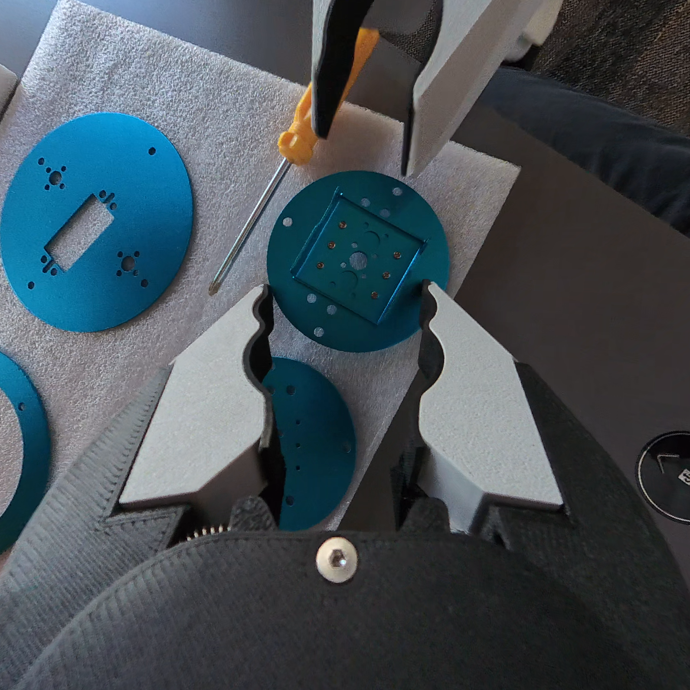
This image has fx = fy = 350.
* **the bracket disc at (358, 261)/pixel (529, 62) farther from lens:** pixel (529, 62)
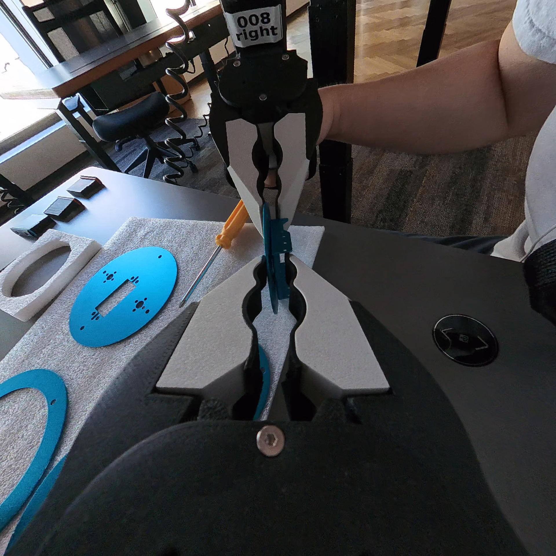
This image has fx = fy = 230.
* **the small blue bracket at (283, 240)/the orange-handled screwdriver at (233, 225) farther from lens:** the orange-handled screwdriver
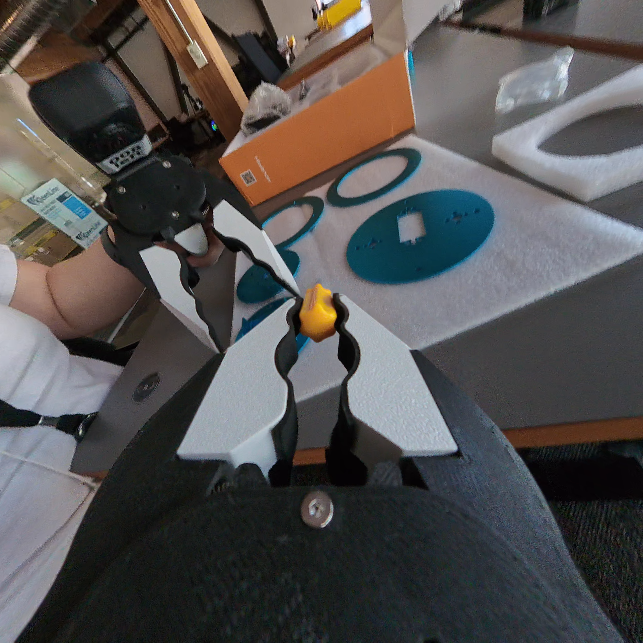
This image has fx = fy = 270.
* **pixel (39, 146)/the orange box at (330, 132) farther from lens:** pixel (39, 146)
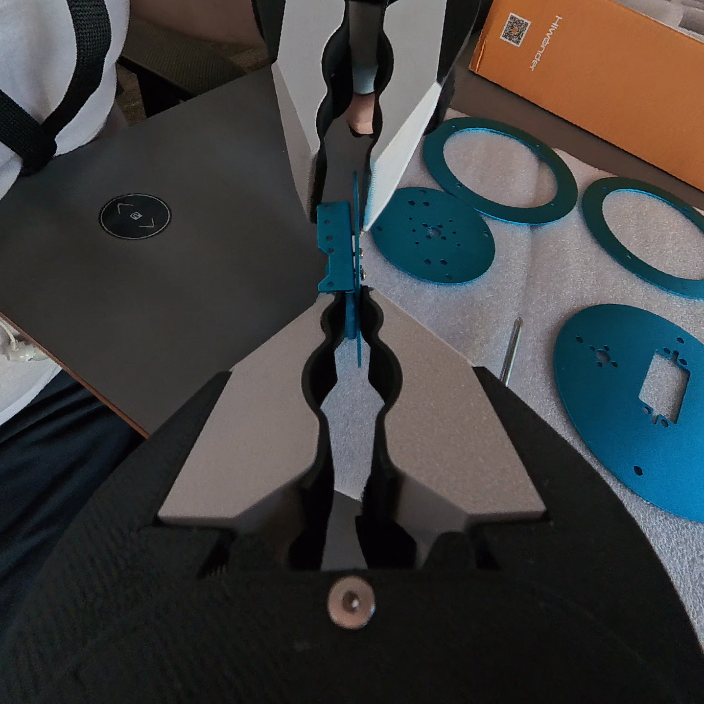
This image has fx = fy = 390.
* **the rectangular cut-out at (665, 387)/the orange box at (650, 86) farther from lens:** the orange box
